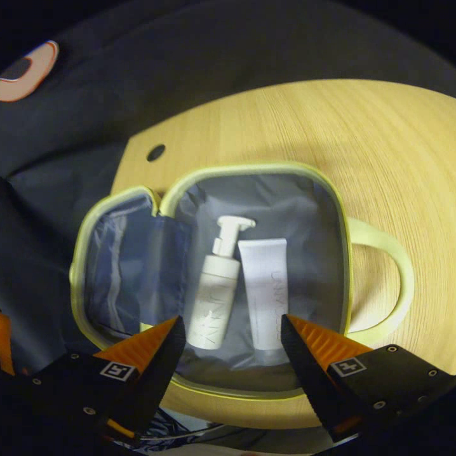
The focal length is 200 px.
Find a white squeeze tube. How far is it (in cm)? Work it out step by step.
Location: (263, 295)
Endpoints: (247, 296), (288, 293)
Size in the image = sqrt((288 - 247)^2 + (296 - 293)^2) = 41 px
Physical size: about 5.3 cm
Depth = focal length * physical size / size in the image = 200 * 5.3 / 41 = 25.9 cm
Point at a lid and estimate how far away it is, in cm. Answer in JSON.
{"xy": [118, 265], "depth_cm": 32.1}
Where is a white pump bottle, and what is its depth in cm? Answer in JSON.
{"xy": [216, 295], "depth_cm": 25.0}
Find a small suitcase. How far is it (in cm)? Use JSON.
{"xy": [257, 177], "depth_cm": 24.5}
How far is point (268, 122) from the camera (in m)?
0.334
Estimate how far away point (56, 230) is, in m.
0.569
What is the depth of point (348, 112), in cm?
27.3
